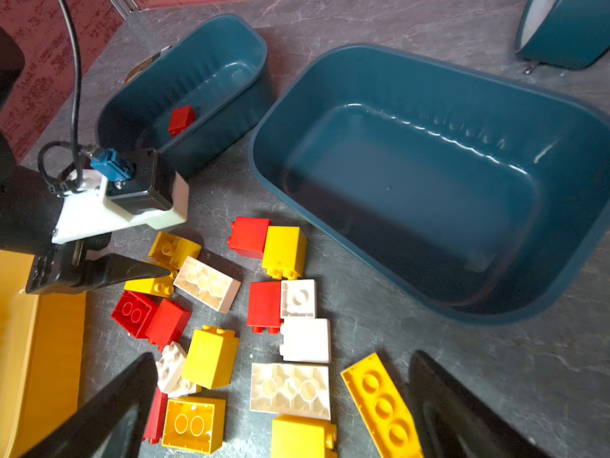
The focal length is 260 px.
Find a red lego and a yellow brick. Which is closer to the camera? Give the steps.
Red lego: pixel (248, 239), depth: about 25.3 cm
Yellow brick: pixel (214, 344), depth: about 22.4 cm
Compare the depths: 22.4 < 25.3
Closer: yellow brick
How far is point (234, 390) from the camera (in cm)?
23.6
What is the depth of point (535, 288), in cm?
14.9
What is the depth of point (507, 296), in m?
0.173
